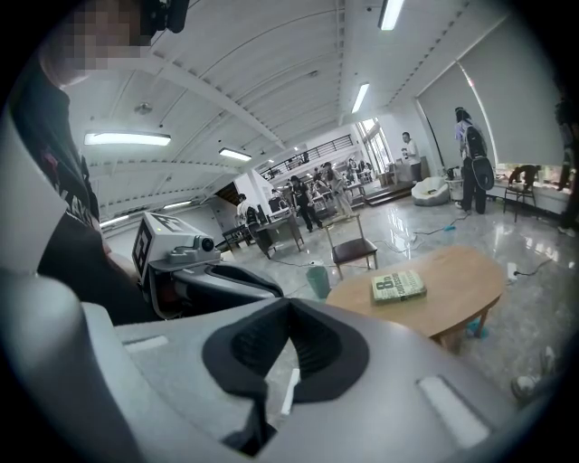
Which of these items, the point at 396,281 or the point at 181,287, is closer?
the point at 181,287

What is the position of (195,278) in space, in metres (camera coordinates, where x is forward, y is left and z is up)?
(0.121, 0.100, -0.054)

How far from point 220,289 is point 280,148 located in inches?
193.50

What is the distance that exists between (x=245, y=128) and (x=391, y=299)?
12.109ft

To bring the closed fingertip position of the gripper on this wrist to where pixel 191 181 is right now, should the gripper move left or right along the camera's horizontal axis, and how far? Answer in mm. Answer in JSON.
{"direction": "left", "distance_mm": 3259}

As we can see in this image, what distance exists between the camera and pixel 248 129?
271.2 cm

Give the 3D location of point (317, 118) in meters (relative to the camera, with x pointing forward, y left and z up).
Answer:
(3.233, -0.749, 3.119)

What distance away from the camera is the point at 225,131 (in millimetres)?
2404

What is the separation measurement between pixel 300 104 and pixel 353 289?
352.9 centimetres

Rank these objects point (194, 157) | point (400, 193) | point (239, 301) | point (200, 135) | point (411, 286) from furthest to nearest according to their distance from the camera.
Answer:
point (400, 193), point (194, 157), point (200, 135), point (411, 286), point (239, 301)

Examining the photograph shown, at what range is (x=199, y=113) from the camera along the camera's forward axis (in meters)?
1.578

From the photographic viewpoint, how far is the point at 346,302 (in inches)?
26.73

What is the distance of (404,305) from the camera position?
1.588ft

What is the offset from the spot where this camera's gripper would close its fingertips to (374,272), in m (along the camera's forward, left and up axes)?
(0.678, -0.549, -0.241)

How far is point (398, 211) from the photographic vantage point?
2854 millimetres

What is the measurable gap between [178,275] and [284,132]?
445.9cm

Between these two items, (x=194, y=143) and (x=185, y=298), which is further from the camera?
(x=194, y=143)

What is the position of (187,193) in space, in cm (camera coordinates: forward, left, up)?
(414.6, 373.8, 120.9)

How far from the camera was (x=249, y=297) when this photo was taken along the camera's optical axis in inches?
4.56

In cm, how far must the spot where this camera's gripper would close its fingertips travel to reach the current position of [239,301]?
4.6

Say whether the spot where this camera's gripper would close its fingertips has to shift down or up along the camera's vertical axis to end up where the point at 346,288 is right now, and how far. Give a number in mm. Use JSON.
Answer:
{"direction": "down", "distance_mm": 326}

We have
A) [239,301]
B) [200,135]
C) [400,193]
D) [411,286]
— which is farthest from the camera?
[400,193]

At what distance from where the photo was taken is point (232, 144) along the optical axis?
303.5cm

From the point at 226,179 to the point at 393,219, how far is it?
554.0 cm

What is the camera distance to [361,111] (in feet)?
10.812

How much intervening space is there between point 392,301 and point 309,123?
4.481m

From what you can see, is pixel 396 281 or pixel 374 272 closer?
pixel 396 281
